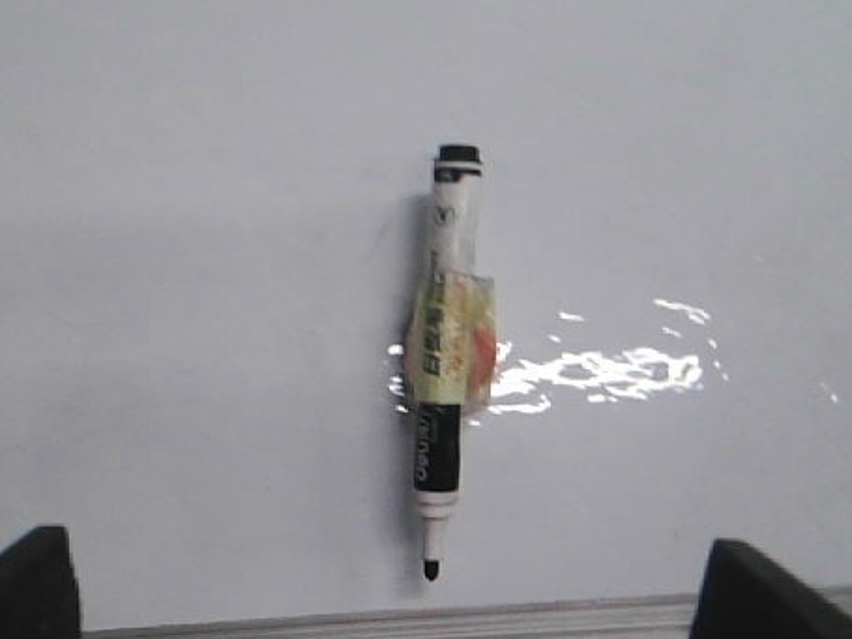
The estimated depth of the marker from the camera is twenty-eight centimetres.
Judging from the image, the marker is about fourteen centimetres long.
